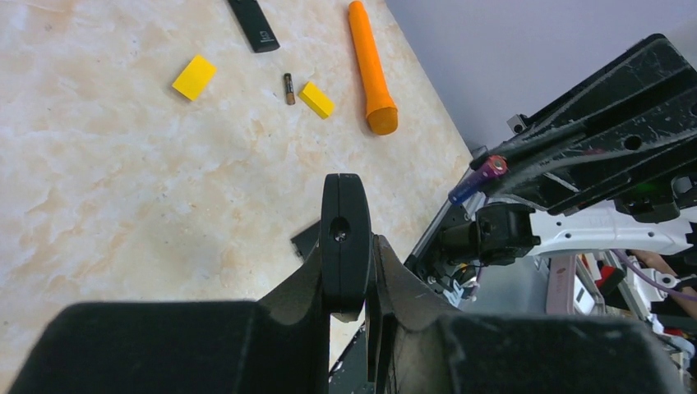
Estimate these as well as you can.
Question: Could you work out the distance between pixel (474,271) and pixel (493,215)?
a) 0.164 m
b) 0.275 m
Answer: a) 0.164 m

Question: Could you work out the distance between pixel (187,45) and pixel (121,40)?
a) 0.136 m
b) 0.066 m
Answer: b) 0.066 m

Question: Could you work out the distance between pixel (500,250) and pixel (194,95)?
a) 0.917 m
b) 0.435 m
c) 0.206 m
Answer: b) 0.435 m

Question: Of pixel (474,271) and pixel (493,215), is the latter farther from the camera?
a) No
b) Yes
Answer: a) No

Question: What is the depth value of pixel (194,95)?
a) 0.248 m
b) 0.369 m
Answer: b) 0.369 m

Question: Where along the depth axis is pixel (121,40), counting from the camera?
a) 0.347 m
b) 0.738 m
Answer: a) 0.347 m

